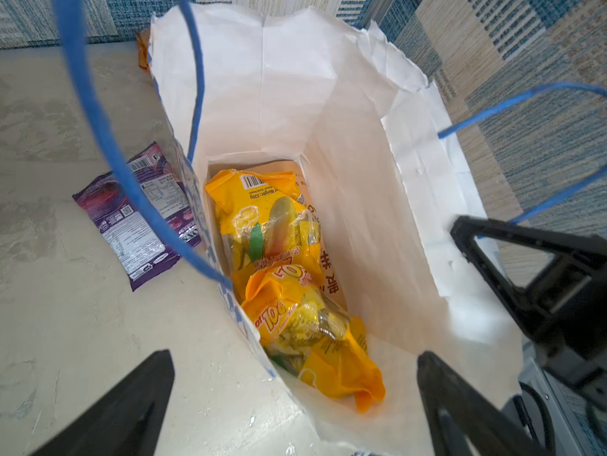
the purple berry packet lateral offset (centimeters) ... left 19.5
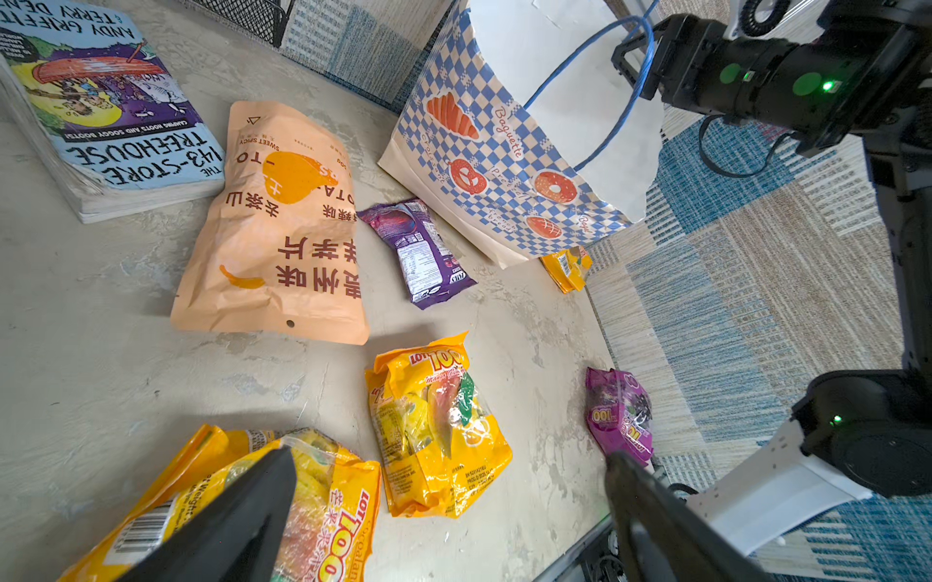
the pale orange snack packet located at 273,269 lateral offset (centimeters) ... left 16.2
